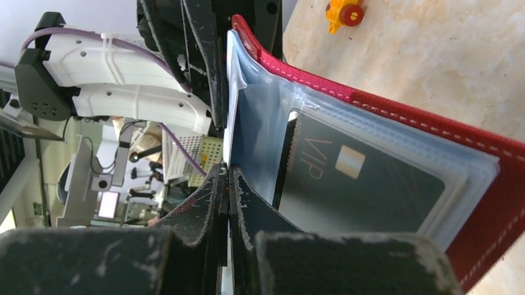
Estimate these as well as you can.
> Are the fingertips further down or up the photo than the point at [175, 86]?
Down
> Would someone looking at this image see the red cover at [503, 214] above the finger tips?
No
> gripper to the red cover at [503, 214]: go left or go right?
Right!
